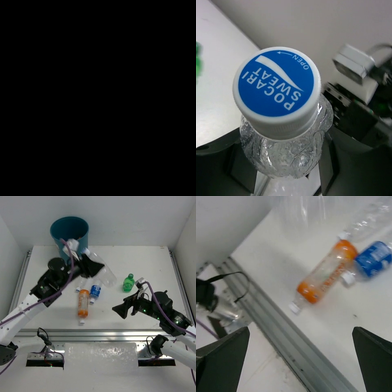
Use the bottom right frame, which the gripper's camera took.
* **the orange-labelled bottle at (329, 275) left/right of gripper:** right
* **the metal rail at (292, 342) horizontal offset from tool tip:** left by 23 mm
* **the orange-labelled bottle at (329, 275) ahead of fingertips along the gripper's axis:** 247 mm
* **forward gap from the gripper tips along the approach axis to the metal rail at (292, 342):** 142 mm
